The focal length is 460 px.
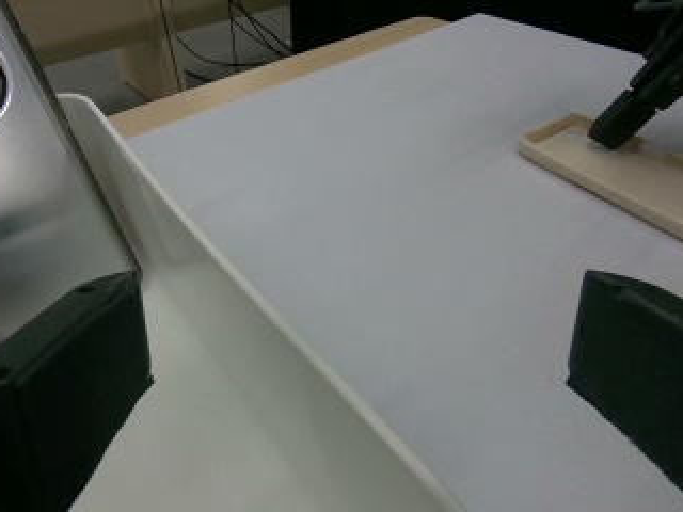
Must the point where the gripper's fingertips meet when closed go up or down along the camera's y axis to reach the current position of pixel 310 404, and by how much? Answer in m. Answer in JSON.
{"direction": "down", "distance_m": 0.037}

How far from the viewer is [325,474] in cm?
16.0

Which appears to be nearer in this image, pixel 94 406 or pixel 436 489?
pixel 94 406

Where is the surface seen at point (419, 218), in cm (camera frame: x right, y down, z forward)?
(5.2, -2.5, 31.6)

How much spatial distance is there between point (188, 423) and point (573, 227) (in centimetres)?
26.4

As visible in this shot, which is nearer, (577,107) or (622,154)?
(622,154)

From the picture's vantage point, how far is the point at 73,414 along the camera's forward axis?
6.9 centimetres

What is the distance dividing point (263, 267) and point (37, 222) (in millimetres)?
120

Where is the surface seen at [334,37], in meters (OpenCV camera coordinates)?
(-0.025, -0.717, 1.513)

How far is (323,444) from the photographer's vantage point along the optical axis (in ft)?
0.480

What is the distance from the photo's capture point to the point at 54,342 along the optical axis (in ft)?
0.215

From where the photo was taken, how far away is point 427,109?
42.9 cm

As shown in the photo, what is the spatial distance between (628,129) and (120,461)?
0.392 meters

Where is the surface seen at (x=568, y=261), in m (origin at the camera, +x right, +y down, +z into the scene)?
(0.138, 0.003, 0.288)

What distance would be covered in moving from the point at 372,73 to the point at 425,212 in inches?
9.09

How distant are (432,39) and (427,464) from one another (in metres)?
0.507

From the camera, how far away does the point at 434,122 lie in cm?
41.2

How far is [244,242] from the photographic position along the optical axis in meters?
0.294

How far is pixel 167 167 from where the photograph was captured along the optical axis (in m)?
0.355

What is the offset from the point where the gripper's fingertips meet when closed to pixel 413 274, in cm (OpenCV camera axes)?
(3.7, 0.3, 16.4)

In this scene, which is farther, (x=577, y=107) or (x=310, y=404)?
(x=577, y=107)

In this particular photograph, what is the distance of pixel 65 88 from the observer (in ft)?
6.502

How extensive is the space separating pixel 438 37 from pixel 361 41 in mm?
101

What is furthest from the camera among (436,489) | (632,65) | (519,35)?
(519,35)

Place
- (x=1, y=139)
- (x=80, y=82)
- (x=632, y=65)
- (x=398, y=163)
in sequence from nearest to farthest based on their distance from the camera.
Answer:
1. (x=1, y=139)
2. (x=398, y=163)
3. (x=632, y=65)
4. (x=80, y=82)

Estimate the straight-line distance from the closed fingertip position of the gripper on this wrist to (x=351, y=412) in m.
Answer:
0.031

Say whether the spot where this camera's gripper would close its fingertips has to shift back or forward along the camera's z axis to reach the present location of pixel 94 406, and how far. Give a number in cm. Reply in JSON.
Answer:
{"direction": "back", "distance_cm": 3.9}
